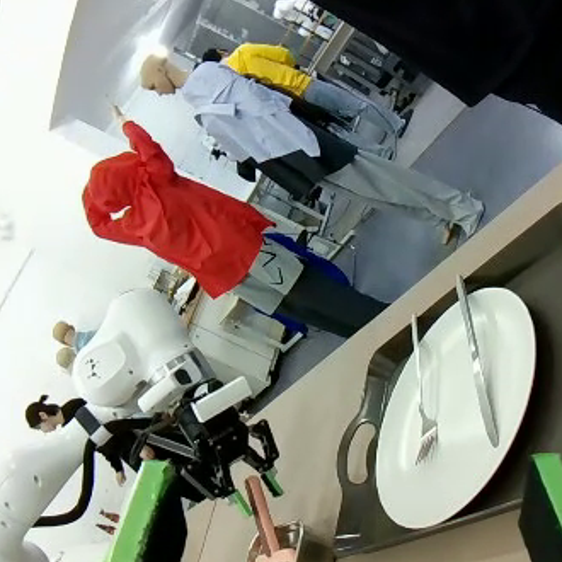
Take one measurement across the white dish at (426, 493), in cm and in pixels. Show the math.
True size ≈ 25.3 cm
Opposite edges: (398, 524), (513, 294)
Size in the image = √((513 - 398)² + (524 - 294)²) = 257 px
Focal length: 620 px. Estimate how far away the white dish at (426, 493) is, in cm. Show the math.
Distance from the camera = focal length · true size / size in the image = 620 · 25.3 / 257 = 61.0 cm
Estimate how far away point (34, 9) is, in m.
3.168
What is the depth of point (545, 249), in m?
0.598
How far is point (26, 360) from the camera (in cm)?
450.6
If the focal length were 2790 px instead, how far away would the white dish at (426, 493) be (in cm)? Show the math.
Distance from the camera = focal length · true size / size in the image = 2790 · 25.3 / 257 = 274.7 cm
